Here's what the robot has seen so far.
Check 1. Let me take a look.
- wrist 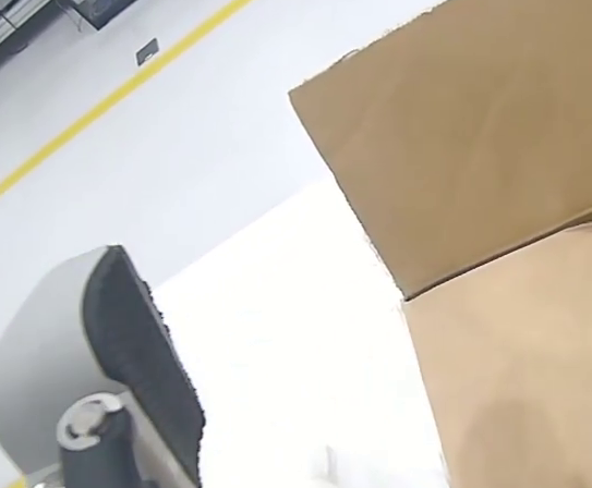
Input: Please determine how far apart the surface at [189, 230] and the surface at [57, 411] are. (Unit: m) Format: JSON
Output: {"result_m": 1.591}
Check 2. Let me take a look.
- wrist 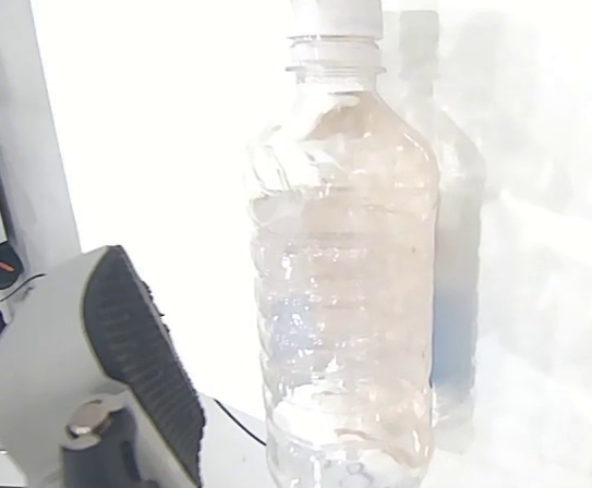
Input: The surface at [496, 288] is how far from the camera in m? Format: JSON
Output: {"result_m": 0.184}
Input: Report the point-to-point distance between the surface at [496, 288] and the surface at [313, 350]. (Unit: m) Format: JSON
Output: {"result_m": 0.071}
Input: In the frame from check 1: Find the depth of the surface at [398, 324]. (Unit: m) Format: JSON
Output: {"result_m": 0.450}
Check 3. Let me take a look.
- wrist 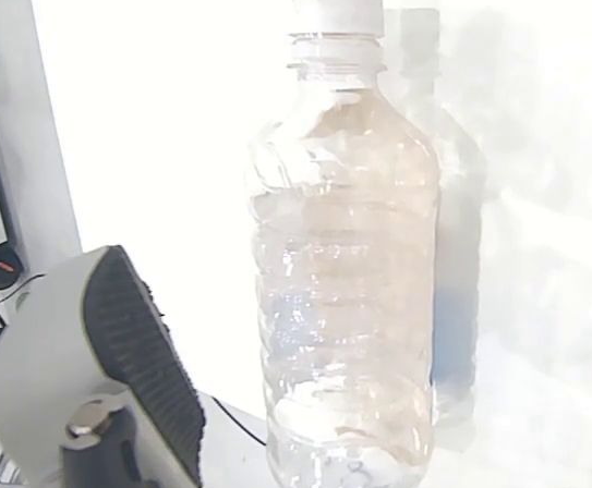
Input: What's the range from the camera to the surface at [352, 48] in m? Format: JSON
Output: {"result_m": 0.156}
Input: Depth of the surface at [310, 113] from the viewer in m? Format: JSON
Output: {"result_m": 0.168}
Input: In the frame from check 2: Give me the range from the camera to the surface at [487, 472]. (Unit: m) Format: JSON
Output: {"result_m": 0.211}
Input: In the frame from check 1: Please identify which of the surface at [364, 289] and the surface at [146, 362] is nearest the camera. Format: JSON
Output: {"result": "surface at [146, 362]"}
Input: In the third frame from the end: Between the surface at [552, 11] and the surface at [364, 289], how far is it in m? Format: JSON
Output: {"result_m": 0.309}
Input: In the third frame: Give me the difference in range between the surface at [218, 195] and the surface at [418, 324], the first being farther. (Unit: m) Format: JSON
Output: {"result_m": 0.093}
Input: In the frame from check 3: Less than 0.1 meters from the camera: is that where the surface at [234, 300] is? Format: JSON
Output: {"result": false}
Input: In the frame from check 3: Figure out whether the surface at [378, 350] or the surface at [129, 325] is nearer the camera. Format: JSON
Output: {"result": "surface at [129, 325]"}
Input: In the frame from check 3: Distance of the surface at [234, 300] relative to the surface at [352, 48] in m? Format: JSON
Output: {"result_m": 0.165}
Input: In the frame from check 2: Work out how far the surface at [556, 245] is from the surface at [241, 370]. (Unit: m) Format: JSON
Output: {"result_m": 0.194}
